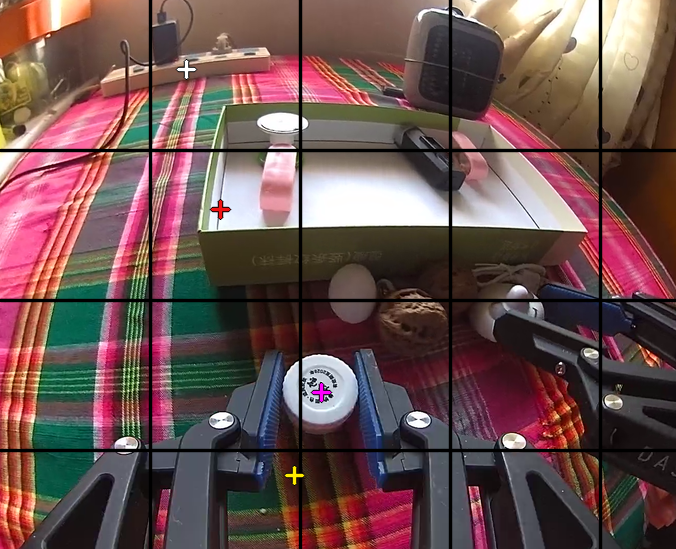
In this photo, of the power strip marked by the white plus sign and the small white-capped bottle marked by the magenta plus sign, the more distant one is the power strip.
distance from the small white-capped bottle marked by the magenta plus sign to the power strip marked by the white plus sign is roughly 45.1 cm
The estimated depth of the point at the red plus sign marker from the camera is 17.6 cm.
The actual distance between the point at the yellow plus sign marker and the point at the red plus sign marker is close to 14.6 cm.
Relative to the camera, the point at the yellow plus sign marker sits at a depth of 10.1 cm.
